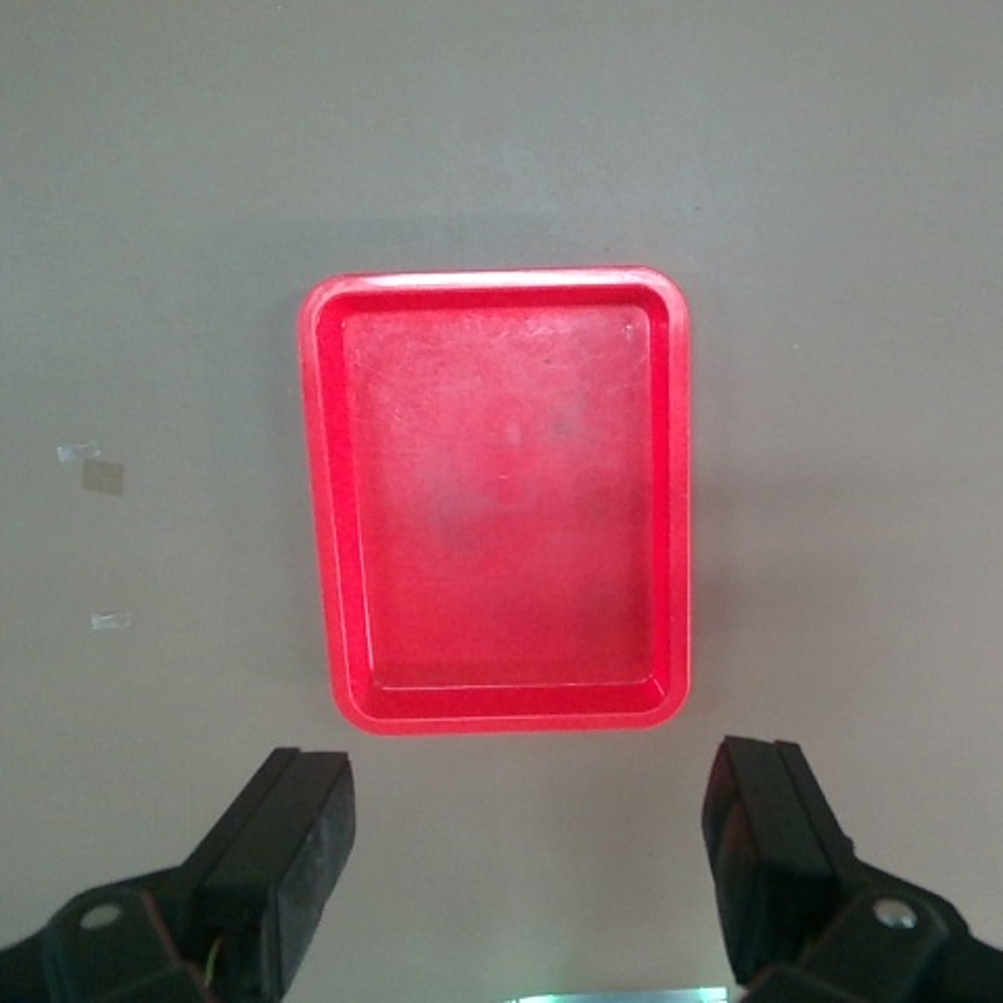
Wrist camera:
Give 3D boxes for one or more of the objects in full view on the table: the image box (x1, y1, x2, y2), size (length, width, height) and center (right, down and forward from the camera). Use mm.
- red plastic tray: [299, 267, 690, 733]; [327, 261, 28]; [1, 5, 587] mm

